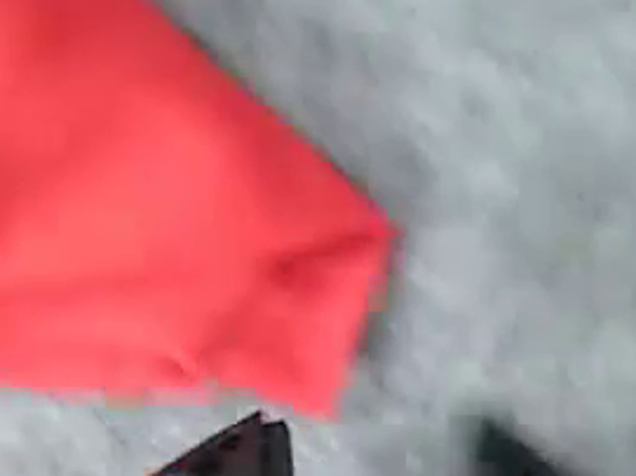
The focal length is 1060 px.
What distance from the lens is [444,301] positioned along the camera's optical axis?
0.156 m

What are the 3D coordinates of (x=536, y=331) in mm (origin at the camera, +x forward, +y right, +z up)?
(157, 32, -14)

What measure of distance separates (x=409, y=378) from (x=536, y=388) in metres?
0.019

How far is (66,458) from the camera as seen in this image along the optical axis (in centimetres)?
17.1

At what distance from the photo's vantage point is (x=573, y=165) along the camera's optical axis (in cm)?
14.7

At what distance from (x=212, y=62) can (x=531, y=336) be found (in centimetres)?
6.1

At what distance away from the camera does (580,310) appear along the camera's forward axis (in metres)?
0.155

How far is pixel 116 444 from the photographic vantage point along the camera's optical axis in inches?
6.66

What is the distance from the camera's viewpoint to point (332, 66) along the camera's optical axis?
0.472ft

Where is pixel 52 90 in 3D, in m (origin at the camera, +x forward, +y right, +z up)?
(0.144, -0.035, 0.019)

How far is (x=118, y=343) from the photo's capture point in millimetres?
160

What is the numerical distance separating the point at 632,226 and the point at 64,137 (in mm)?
79

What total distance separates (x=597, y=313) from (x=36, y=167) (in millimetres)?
82

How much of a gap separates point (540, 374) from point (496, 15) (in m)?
0.054

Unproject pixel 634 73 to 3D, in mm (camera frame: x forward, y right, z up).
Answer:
(142, 41, 21)

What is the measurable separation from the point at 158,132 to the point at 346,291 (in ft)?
0.112

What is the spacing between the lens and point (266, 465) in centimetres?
13.0

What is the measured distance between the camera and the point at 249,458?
0.128 metres
